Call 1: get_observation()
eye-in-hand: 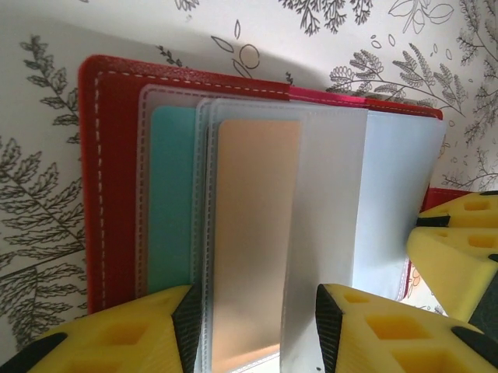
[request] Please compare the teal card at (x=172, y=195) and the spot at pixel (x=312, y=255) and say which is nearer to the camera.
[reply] The teal card at (x=172, y=195).
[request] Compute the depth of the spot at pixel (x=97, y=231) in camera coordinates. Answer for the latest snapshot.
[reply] 7.4 cm.
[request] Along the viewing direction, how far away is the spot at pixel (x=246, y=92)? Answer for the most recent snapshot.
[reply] 8.7 cm.
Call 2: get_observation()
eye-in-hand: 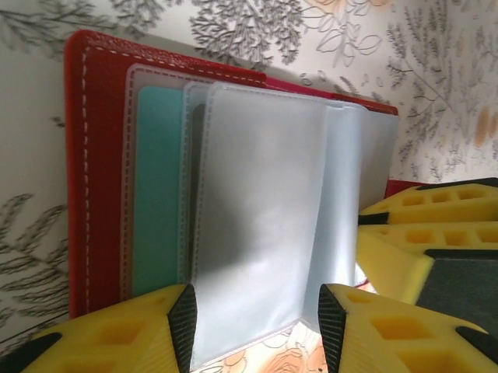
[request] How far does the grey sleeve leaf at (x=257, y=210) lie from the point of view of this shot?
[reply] 11.0 cm.
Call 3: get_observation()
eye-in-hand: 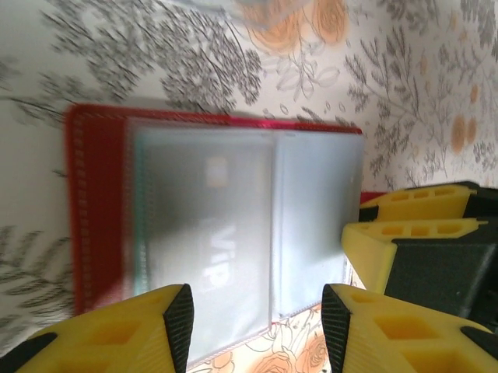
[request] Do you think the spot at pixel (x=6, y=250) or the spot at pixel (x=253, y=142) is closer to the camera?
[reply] The spot at pixel (x=6, y=250).
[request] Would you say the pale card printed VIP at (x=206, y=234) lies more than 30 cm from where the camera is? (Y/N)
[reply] N.
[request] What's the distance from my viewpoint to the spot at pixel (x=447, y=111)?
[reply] 27.9 cm.
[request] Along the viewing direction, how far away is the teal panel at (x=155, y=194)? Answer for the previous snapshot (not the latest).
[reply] 8.5 cm.
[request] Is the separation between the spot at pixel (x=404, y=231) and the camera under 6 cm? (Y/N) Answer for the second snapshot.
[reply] N.
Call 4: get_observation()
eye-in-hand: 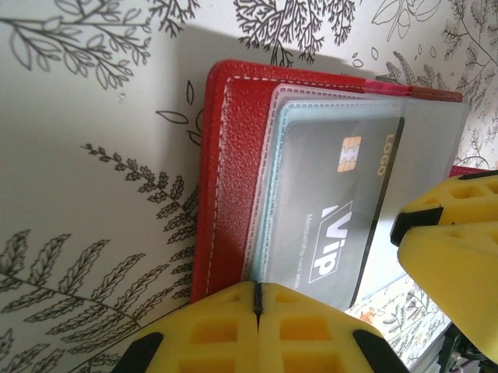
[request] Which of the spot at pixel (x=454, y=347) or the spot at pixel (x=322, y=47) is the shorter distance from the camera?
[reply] The spot at pixel (x=322, y=47).
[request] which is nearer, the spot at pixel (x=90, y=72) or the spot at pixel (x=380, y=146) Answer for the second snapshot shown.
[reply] The spot at pixel (x=90, y=72).
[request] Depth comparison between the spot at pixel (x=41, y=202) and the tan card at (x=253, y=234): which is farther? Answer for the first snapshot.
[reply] The tan card at (x=253, y=234).
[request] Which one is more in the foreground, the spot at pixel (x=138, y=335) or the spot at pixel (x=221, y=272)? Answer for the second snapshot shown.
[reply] The spot at pixel (x=138, y=335).
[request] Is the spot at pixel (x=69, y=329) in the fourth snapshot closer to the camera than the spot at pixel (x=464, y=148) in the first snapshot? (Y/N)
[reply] Y.
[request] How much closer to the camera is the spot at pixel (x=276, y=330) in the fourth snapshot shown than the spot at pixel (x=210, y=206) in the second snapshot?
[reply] 3.2 cm.
